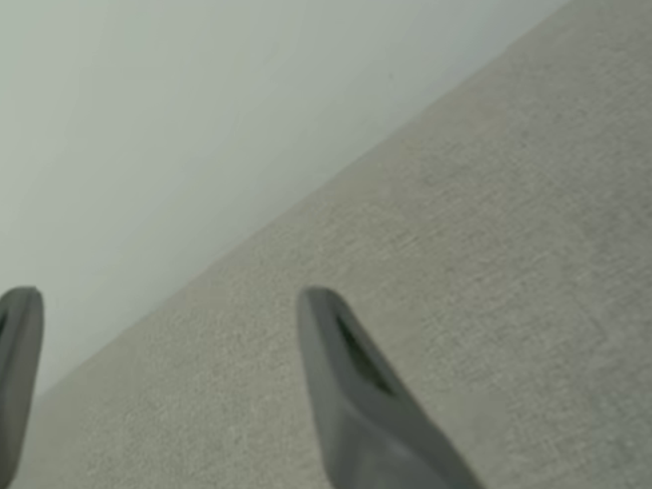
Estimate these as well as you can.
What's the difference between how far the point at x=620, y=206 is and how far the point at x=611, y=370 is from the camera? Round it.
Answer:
5 centimeters
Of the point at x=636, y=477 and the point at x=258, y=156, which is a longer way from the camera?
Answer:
the point at x=258, y=156
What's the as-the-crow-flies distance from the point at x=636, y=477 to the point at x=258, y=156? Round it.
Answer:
47 centimeters
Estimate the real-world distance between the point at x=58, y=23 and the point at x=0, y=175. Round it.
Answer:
16 centimeters
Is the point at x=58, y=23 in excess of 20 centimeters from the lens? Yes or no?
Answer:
yes
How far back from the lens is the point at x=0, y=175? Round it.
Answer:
59 centimeters
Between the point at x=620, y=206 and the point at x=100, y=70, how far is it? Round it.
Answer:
44 centimeters
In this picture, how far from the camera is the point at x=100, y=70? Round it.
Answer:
56 centimeters
